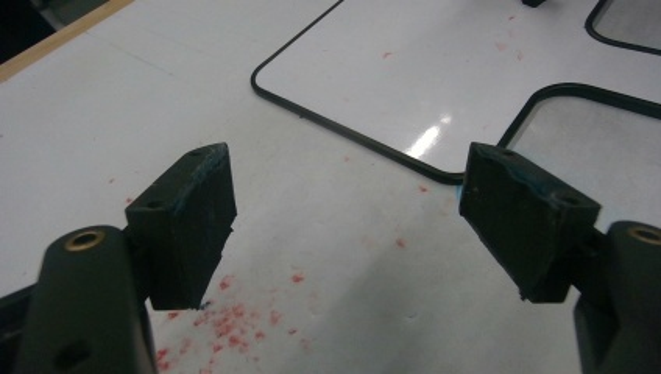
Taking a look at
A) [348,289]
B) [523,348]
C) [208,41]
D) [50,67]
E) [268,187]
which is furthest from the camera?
[50,67]

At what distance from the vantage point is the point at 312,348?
126 mm

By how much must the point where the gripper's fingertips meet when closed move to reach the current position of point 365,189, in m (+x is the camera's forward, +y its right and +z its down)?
(0.054, 0.012, 0.006)

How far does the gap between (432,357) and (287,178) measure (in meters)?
0.103

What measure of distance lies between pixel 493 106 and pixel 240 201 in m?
0.137

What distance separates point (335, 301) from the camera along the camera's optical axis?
13.4cm

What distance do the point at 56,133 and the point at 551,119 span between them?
309 millimetres

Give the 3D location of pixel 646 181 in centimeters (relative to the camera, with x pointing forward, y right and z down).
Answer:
(13.8, 13.0, -0.2)

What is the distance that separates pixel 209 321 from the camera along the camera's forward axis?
0.138 meters

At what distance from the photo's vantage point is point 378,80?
0.199 metres

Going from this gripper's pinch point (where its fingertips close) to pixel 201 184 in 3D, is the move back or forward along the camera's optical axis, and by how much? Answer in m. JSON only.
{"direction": "back", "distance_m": 0.022}

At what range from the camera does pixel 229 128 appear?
8.03 inches

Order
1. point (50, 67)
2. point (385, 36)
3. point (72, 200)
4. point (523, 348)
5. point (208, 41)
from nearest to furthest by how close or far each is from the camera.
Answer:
point (523, 348)
point (72, 200)
point (385, 36)
point (208, 41)
point (50, 67)

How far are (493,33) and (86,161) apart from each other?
0.264 meters

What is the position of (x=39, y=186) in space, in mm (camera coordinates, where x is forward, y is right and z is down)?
(206, -179, -1)

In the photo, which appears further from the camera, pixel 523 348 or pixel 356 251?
pixel 356 251

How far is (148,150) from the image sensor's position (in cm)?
20.7

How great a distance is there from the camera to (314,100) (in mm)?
200

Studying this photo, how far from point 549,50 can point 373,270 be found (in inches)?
6.23

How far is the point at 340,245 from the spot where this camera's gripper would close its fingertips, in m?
0.050

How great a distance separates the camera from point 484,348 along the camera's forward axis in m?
0.116

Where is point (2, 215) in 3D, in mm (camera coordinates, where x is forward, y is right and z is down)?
(197, -192, 17)

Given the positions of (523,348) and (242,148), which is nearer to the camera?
(523,348)

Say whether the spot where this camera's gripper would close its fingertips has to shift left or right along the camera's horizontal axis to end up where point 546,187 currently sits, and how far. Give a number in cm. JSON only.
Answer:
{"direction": "right", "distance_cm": 4.3}

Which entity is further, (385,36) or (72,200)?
(385,36)

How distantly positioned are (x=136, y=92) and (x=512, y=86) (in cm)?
24.8

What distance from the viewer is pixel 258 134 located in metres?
0.196
